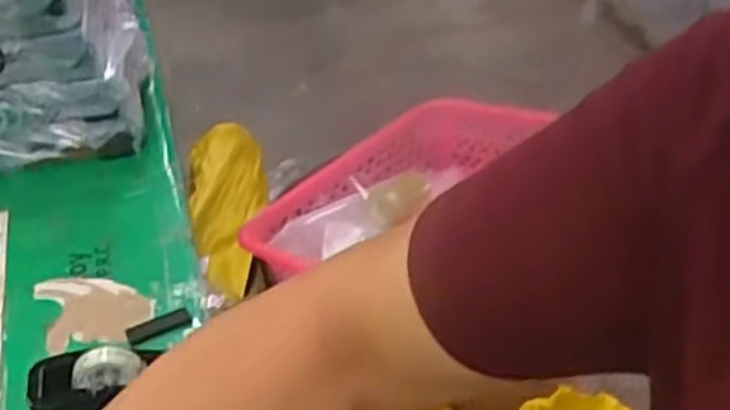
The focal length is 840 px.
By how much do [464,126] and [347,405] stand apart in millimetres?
707

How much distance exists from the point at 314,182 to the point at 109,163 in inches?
9.86

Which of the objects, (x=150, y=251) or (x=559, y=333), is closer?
(x=559, y=333)

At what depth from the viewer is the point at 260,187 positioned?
1278 millimetres

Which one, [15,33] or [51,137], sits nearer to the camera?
[15,33]

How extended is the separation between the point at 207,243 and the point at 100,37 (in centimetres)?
50.4

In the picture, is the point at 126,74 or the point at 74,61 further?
the point at 126,74

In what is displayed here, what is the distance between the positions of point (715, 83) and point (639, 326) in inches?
3.31

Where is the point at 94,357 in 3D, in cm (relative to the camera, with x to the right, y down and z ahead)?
(-16.3, 9.1, 50.3)

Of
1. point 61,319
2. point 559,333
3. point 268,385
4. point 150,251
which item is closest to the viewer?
point 559,333

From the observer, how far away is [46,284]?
0.659 meters

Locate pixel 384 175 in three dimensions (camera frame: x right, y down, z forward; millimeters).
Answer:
(24, -36, 1030)

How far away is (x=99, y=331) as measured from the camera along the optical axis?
614mm

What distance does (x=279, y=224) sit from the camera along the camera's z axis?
92.6 centimetres

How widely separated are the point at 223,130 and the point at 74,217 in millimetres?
523

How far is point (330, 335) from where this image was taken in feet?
1.192

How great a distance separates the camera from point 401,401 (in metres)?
0.384

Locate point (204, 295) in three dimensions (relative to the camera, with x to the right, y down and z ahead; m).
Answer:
(-0.122, 0.069, 0.639)

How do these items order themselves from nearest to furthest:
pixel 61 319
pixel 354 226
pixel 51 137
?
pixel 61 319
pixel 51 137
pixel 354 226

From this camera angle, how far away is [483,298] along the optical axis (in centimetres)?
32.0

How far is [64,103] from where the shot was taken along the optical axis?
73.9 cm

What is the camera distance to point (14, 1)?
65.6cm

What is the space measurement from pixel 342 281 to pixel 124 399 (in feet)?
0.353
